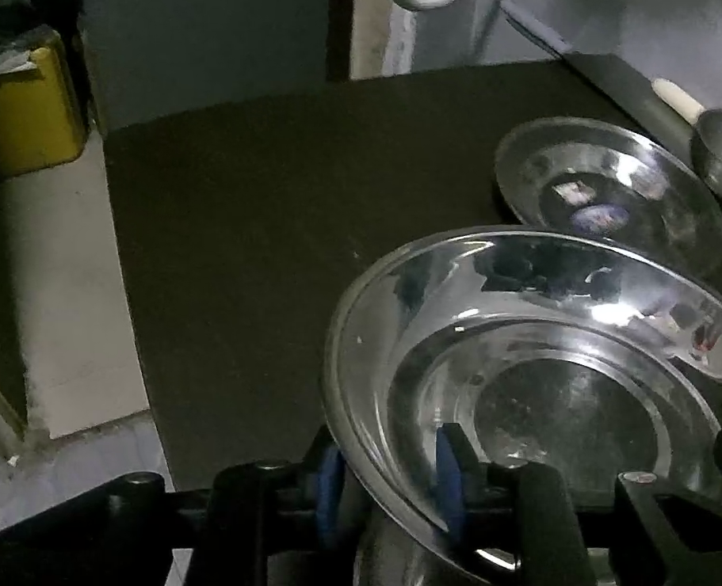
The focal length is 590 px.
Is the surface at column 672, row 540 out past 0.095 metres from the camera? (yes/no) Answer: no
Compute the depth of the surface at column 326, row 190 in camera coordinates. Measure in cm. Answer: about 36 centimetres
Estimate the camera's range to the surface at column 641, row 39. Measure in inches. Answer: about 19 inches
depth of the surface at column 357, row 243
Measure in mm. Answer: about 332 millimetres
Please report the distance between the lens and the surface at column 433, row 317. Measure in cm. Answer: about 21 centimetres
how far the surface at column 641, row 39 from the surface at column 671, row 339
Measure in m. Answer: about 0.42 metres
